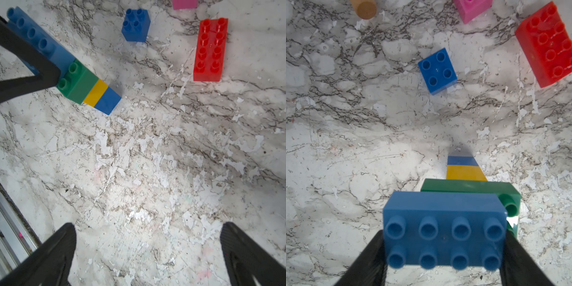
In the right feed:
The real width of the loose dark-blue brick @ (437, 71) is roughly 0.031 metres.
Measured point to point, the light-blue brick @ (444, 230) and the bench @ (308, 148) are 0.217 metres apart.
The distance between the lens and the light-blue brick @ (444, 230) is 0.080 metres.
